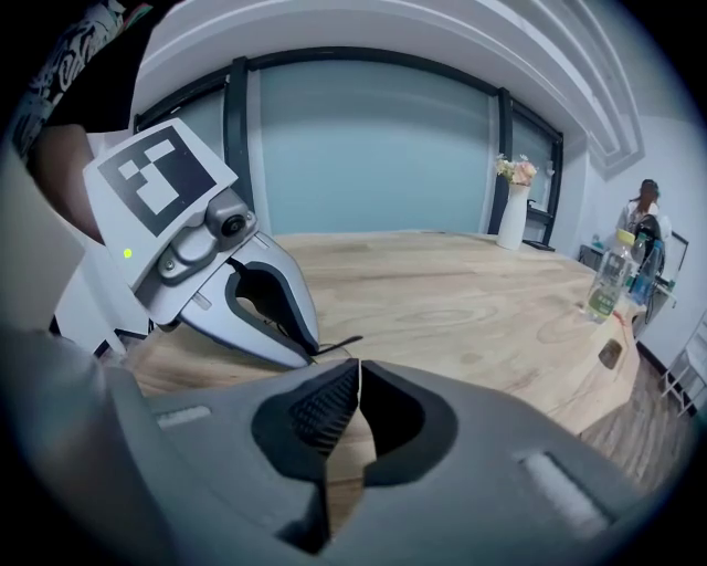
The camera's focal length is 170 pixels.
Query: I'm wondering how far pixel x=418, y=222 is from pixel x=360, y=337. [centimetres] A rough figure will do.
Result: 103 centimetres
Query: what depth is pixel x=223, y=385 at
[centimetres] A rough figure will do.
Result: 13 centimetres
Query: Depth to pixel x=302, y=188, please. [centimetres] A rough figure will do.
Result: 87 centimetres
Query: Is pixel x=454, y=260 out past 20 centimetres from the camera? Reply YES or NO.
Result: YES
